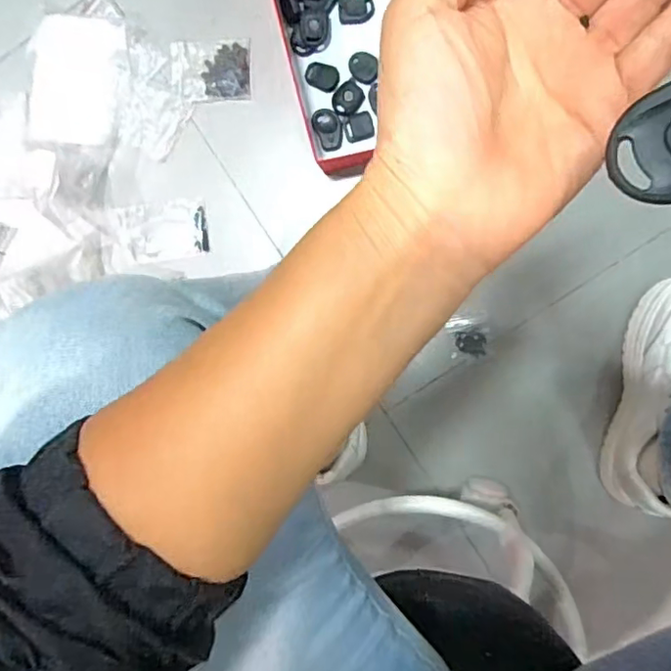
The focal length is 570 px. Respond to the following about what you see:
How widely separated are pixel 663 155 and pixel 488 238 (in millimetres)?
54

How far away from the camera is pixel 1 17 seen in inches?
26.43

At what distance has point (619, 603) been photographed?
68.7cm

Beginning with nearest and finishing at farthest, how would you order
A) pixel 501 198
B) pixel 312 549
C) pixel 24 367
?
pixel 501 198 → pixel 24 367 → pixel 312 549

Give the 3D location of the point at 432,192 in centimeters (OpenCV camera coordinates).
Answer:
(2.9, -4.2, 16.3)

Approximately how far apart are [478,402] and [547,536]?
0.550 feet

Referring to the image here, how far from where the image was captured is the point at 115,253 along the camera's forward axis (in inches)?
27.21

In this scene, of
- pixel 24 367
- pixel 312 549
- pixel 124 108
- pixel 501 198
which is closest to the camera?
pixel 501 198

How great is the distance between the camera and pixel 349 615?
0.321 m

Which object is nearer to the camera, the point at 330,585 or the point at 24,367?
the point at 24,367

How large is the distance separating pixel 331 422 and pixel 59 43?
2.190ft

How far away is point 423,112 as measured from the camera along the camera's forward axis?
15.8 centimetres

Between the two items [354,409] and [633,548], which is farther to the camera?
[633,548]

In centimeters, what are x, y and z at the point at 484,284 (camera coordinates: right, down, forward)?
(16.8, -5.8, 62.5)

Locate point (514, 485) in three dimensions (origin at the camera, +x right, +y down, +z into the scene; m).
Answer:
(0.206, 0.170, 0.652)

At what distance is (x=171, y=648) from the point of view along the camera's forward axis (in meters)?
0.183

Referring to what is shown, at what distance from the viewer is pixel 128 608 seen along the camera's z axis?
0.575 feet

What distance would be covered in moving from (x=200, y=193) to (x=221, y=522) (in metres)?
0.555

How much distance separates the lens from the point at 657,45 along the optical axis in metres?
0.165

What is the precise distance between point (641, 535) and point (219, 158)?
673 mm

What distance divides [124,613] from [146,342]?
94mm

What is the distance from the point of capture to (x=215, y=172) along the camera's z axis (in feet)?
2.186
